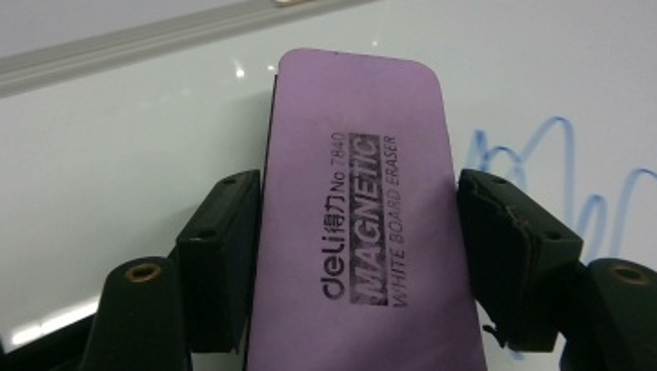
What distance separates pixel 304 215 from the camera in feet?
0.279

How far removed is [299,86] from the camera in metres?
0.104

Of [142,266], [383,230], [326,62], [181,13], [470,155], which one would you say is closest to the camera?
[142,266]

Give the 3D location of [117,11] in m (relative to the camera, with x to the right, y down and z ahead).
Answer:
(-0.092, -0.076, 0.168)

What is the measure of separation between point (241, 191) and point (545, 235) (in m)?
0.058

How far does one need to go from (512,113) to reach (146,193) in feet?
0.466

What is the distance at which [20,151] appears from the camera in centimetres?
12.3

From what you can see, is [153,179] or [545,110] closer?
[153,179]

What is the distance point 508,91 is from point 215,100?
0.121 meters

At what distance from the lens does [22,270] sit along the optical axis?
10.6cm

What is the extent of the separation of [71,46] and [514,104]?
17.6 centimetres

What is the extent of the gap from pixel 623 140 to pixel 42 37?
241 mm

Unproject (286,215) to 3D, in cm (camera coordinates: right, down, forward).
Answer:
(-0.9, 0.6, 8.5)

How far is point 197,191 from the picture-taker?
125 millimetres

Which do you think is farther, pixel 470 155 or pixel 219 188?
pixel 470 155

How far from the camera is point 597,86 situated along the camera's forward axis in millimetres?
179

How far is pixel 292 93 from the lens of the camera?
4.01 inches

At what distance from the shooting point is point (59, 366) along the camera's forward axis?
0.197 feet

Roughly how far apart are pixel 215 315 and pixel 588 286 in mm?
63

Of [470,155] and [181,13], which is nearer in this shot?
[470,155]

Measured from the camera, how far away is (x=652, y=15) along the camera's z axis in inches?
8.47

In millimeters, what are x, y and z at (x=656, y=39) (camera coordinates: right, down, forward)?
(168, -75, 205)

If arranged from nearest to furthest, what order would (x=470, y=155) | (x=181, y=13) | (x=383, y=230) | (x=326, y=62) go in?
1. (x=383, y=230)
2. (x=326, y=62)
3. (x=470, y=155)
4. (x=181, y=13)
